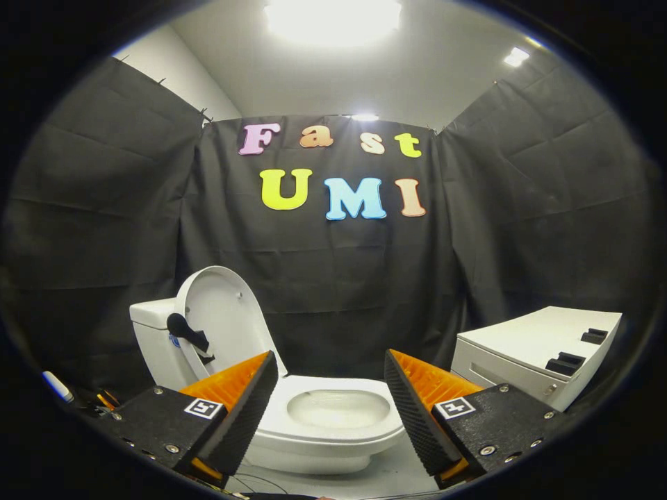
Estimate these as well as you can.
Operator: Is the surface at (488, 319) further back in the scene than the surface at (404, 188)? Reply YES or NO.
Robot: NO
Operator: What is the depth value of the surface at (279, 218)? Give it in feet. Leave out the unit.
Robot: 4.1
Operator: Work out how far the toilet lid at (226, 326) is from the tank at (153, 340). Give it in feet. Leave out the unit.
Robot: 0.7
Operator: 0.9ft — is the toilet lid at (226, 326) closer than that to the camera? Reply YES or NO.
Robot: NO
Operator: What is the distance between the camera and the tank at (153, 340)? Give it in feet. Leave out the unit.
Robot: 1.1
